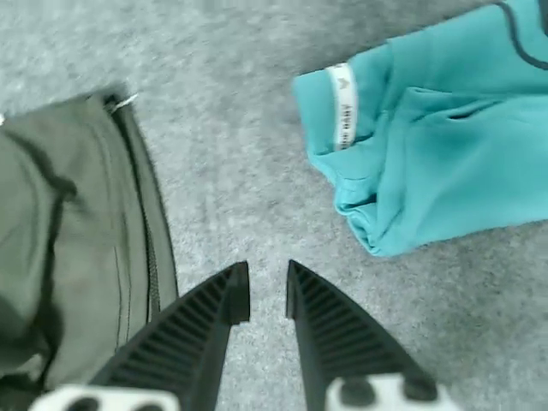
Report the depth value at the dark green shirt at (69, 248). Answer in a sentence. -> The dark green shirt at (69, 248) sits 239 mm from the camera.
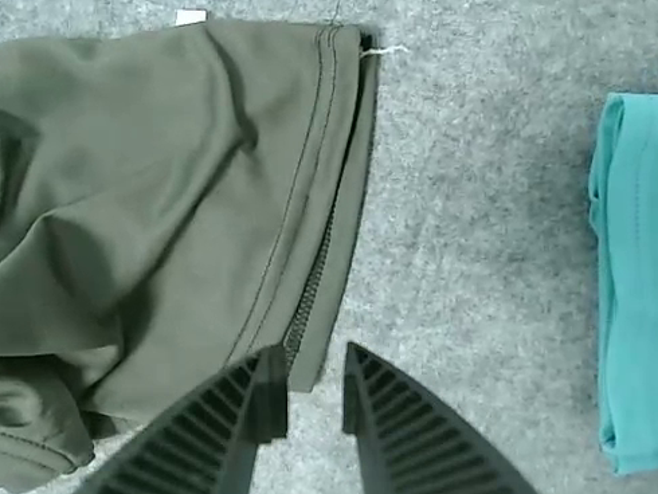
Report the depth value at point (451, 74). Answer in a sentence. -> Point (451, 74) sits 257 mm from the camera.
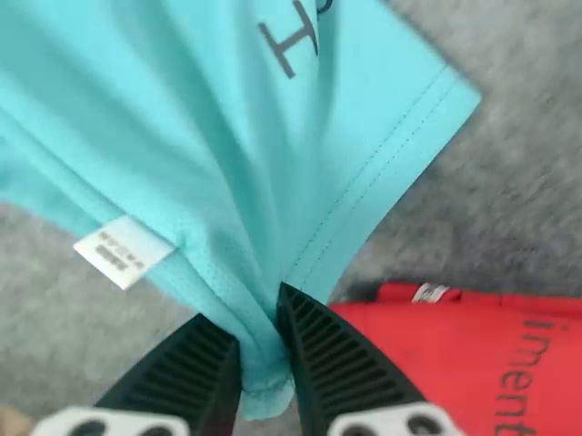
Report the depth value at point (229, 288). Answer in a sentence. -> Point (229, 288) sits 112 mm from the camera.
